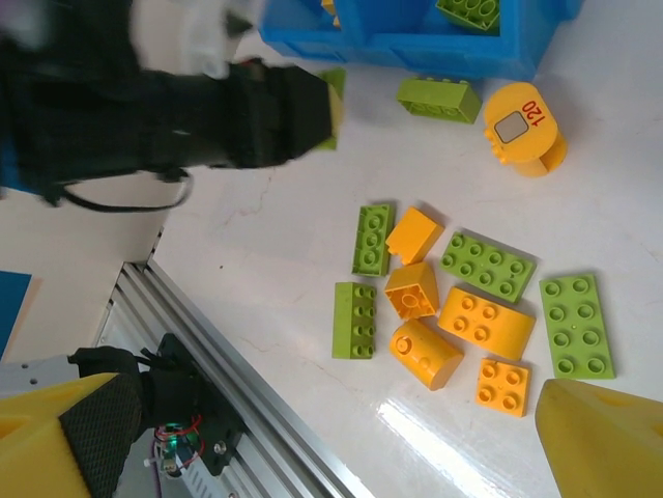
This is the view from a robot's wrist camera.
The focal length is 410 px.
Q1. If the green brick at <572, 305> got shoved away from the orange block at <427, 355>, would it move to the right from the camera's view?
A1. yes

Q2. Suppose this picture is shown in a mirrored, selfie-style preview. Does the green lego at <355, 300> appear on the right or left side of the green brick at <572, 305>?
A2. right

